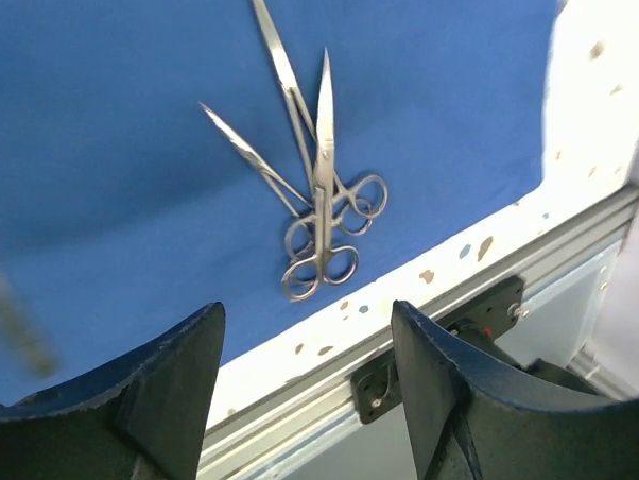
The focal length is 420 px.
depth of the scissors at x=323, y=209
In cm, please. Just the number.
23.4
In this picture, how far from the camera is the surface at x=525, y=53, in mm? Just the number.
259
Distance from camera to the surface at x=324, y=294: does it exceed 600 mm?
No.
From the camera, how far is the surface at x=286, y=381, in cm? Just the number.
30.5
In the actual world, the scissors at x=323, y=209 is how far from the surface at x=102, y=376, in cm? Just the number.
16.2
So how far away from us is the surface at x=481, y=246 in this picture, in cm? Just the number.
35.1
